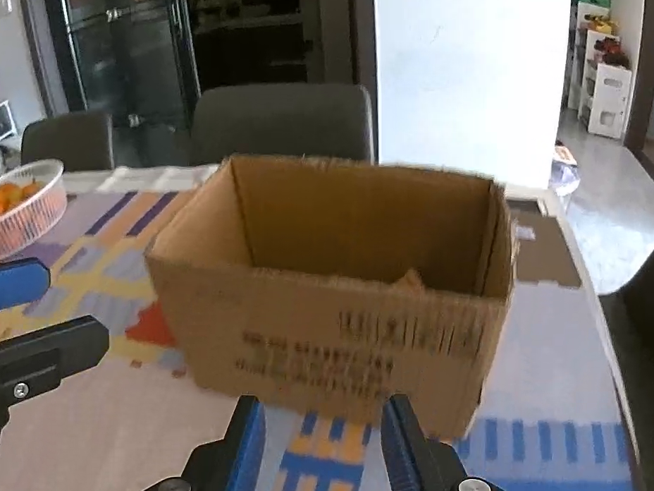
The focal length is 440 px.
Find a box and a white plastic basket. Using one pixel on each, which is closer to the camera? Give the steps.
Box: at (275, 283), depth ≈ 24.6 cm
White plastic basket: at (20, 226), depth ≈ 57.0 cm
Depths: 24.6 < 57.0
Answer: box
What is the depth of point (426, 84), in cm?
123.3
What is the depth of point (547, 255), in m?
0.48
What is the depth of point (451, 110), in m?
1.27
